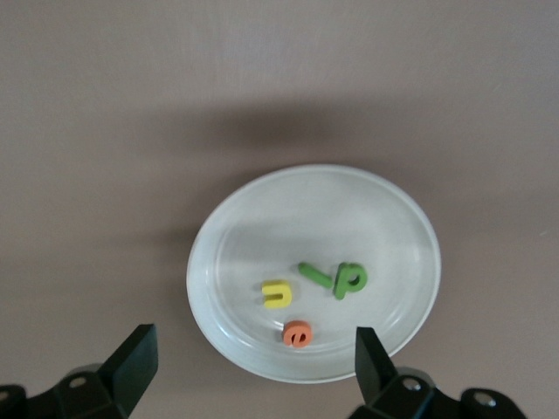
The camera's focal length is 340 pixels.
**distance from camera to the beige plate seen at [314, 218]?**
About 26.8 centimeters from the camera.

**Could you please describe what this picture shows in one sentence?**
A pale round plate holding a few small colourful letter-shaped pieces sits on a plain light surface, with two black gripper fingers at the bottom of the view.

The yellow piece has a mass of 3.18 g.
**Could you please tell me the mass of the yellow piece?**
3.18 g

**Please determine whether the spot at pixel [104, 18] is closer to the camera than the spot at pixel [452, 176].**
Yes

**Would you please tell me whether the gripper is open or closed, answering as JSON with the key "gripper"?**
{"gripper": "open"}

